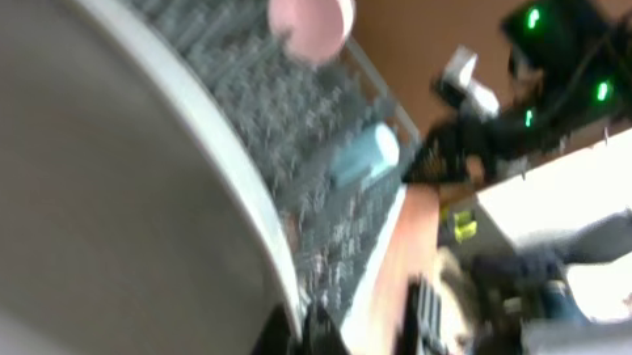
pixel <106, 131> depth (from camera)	100mm
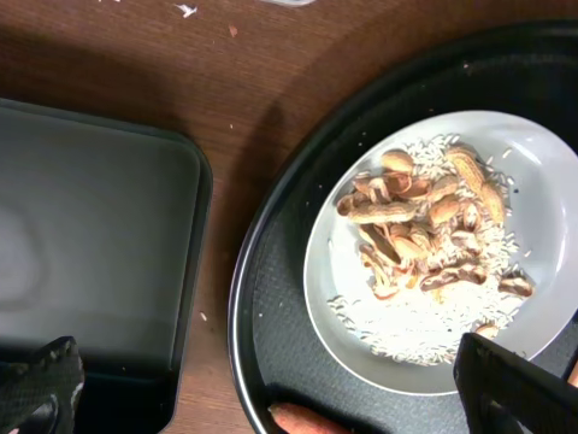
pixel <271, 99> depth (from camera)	226mm
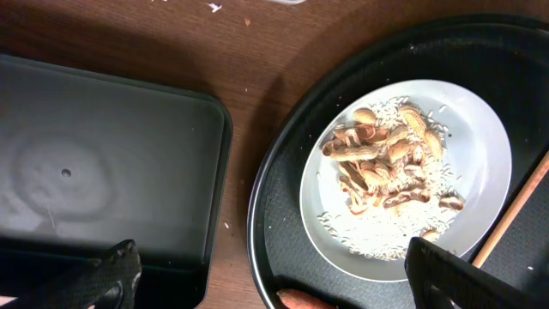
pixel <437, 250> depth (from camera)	81mm
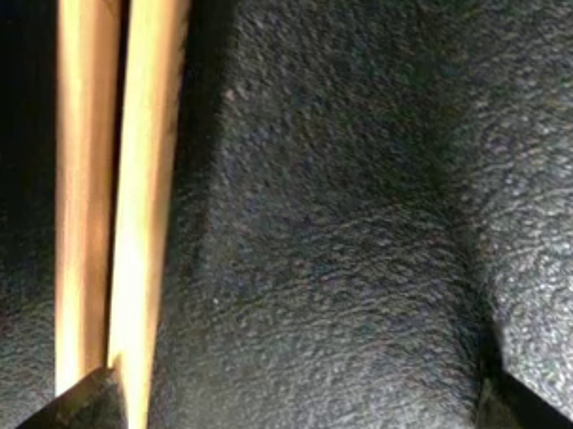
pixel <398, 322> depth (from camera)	95mm
